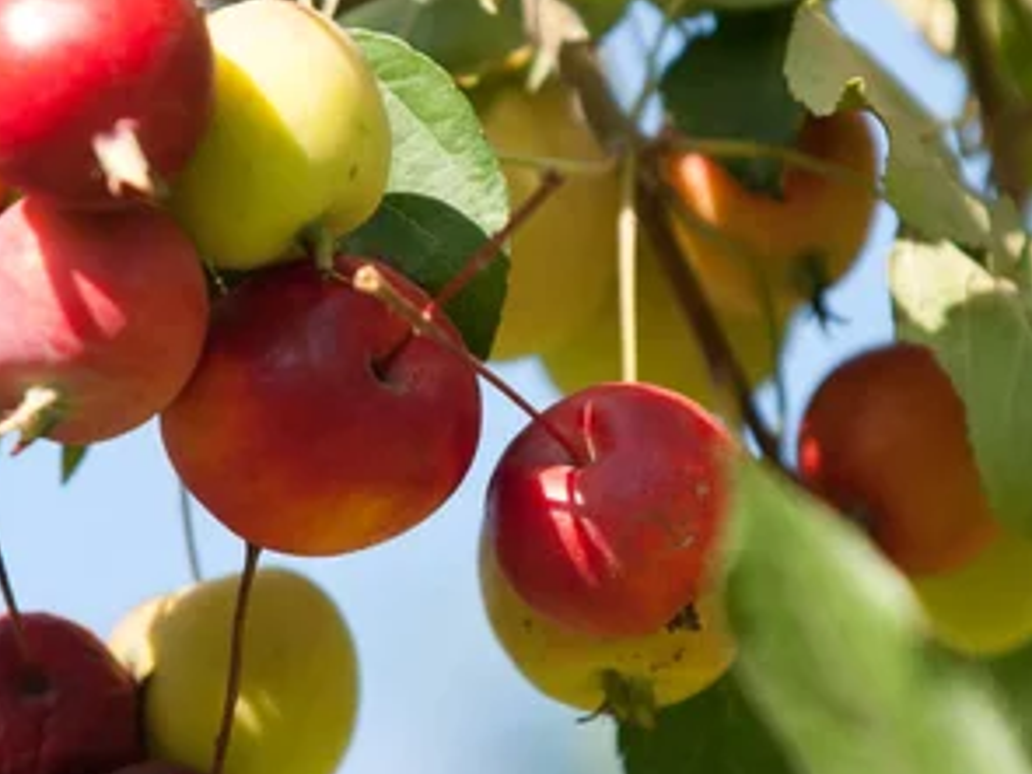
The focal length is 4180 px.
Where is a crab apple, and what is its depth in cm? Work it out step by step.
Pixel: (323, 415)
Edge pixels: (159, 425), (481, 401)
Apparent size = √((481 − 159)² + (425 − 401)²) = 323 px
Actual size ≈ 3.1 cm
Depth = focal length × actual size / apparent size = 4180 × 3.1 / 323 = 40.1 cm
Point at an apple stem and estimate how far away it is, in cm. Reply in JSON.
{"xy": [236, 660], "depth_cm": 43.7}
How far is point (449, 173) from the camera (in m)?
0.43
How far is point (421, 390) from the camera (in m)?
0.41
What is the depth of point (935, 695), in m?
0.31
